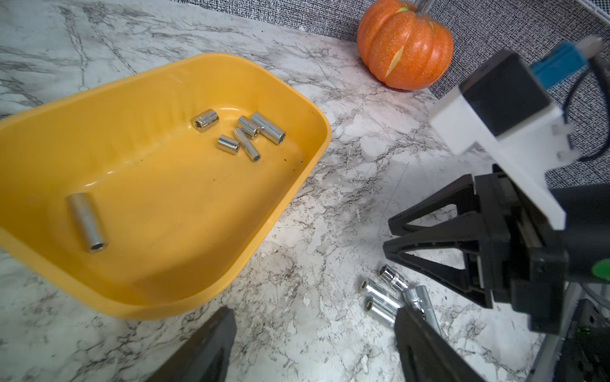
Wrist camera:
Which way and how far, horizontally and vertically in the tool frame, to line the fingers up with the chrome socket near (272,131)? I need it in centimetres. Left 4.8 centimetres, up 3.3 centimetres
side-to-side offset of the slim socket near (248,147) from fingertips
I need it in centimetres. Left 7.0 centimetres
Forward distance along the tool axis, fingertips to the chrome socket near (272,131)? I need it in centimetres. 20.2 centimetres
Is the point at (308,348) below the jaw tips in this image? Yes
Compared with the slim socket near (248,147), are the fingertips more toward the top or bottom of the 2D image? Bottom
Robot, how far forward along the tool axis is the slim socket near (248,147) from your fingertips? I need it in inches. 6.8 inches
